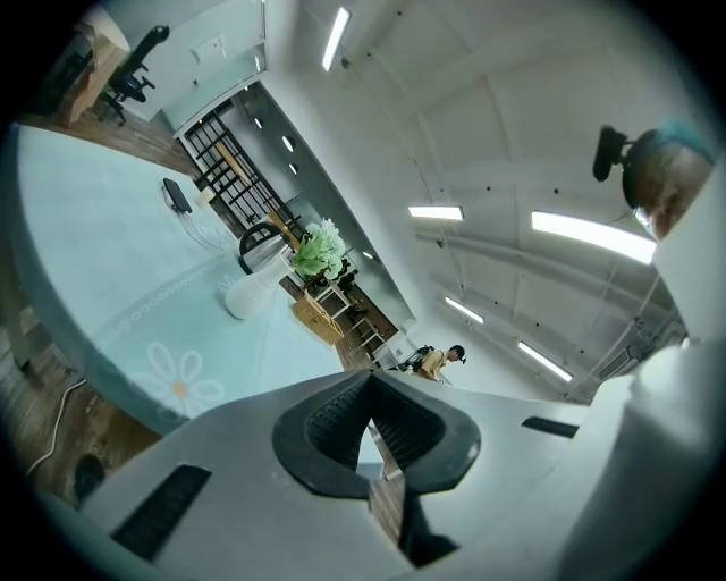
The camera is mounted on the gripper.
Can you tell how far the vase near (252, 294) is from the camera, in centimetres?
Around 37.2 cm
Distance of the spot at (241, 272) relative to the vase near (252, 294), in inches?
Around 10.4 in
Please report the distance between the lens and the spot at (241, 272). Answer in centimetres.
Around 54.6 cm
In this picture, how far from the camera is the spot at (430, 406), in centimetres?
Around 6.3 cm
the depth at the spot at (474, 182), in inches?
Around 88.5 in
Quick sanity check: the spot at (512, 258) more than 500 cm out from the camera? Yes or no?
No
